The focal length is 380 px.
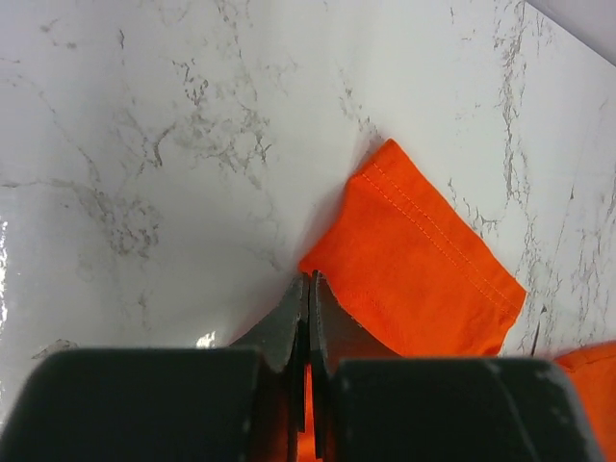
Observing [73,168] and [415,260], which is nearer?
[73,168]

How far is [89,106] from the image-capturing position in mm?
107

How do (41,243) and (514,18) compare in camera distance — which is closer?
(41,243)

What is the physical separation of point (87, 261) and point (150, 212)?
0.078ft

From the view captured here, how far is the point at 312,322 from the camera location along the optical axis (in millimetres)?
94

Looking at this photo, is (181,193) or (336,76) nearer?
(181,193)

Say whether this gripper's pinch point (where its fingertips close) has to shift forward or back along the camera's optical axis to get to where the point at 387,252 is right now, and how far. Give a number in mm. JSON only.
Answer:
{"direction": "forward", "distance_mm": 27}

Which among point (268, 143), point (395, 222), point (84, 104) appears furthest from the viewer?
point (395, 222)

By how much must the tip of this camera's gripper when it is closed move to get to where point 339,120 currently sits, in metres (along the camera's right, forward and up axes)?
(0.012, 0.001, 0.063)

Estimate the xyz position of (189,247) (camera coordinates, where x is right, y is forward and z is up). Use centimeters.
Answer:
(-4.3, 13.0, -0.5)

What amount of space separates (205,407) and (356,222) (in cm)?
13.7

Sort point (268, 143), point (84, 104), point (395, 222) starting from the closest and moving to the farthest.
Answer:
point (84, 104)
point (268, 143)
point (395, 222)

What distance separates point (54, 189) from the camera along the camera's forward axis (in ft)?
0.349

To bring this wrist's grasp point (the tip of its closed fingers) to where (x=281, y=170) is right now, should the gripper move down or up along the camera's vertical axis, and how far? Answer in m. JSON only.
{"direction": "up", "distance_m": 0.042}

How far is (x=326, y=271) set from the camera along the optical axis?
0.160 m

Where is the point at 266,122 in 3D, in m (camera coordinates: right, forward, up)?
(-0.017, 0.135, 0.039)

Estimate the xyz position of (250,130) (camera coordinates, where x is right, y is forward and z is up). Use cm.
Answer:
(-2.2, 13.2, 3.6)

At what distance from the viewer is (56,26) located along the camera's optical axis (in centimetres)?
9.9

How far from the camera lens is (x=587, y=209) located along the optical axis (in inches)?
10.95

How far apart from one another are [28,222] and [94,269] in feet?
0.072

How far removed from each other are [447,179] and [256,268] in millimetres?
108

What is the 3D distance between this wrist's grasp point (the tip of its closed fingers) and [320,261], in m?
0.012

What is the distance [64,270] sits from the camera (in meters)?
0.112

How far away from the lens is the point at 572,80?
0.758ft

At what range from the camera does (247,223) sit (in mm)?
139

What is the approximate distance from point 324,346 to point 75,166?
0.289 feet
